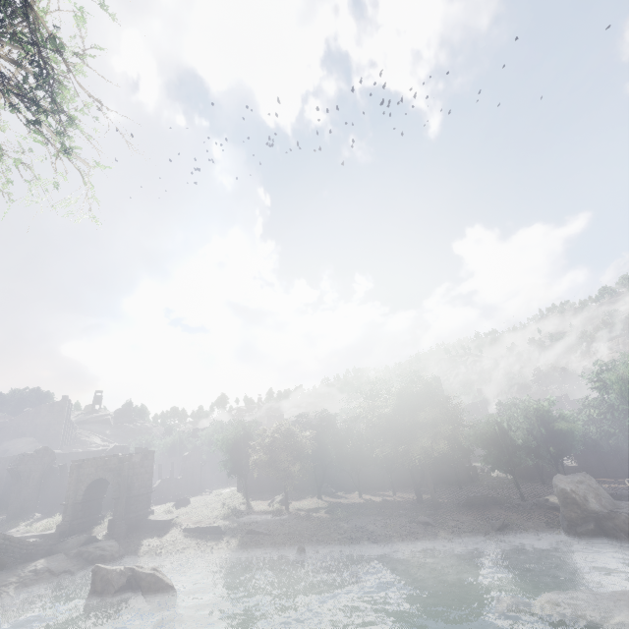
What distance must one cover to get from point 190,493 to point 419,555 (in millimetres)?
37188

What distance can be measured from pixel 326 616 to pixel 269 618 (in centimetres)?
295

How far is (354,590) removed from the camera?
59.3 feet

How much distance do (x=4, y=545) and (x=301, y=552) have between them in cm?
1916

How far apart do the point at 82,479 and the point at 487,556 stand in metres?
35.6

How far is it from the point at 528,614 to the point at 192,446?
255 feet

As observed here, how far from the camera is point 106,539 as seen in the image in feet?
86.8

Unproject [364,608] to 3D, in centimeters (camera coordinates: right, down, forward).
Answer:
(259, 1538, 1644)

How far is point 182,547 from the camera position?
80.9 ft

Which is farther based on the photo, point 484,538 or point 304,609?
point 484,538

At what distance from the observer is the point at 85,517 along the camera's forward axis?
30.2 metres

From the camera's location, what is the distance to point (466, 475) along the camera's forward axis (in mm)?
41125

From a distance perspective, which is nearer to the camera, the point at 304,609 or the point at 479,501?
the point at 304,609

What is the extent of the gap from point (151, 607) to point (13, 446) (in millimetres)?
77958

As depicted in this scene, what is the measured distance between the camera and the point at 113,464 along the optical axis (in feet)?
101

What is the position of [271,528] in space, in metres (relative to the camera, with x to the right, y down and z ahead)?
(-3.60, 18.00, 26.48)

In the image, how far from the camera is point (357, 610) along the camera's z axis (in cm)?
1631

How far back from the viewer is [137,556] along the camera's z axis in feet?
78.0

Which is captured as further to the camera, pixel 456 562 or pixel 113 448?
pixel 113 448

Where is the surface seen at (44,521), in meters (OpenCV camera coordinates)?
(-29.14, 22.35, 33.97)

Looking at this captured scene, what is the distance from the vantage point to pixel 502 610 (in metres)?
14.6

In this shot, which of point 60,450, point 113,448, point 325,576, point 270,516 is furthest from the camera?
point 60,450

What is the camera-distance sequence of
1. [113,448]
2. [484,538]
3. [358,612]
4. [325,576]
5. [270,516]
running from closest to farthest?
[358,612] → [325,576] → [484,538] → [270,516] → [113,448]
